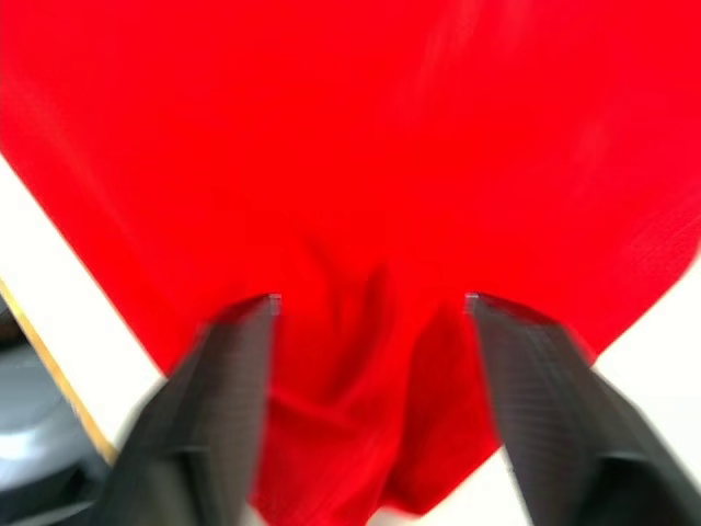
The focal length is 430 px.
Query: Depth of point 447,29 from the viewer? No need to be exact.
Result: Roughly 6 in
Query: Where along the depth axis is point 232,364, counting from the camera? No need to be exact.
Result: Roughly 3 in
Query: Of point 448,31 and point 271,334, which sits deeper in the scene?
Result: Point 448,31
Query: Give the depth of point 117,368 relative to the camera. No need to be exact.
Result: Roughly 6 in
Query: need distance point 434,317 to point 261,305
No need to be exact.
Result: Roughly 2 in
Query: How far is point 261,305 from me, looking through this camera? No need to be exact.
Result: Roughly 4 in
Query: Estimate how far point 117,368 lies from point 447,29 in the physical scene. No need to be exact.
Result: Roughly 6 in
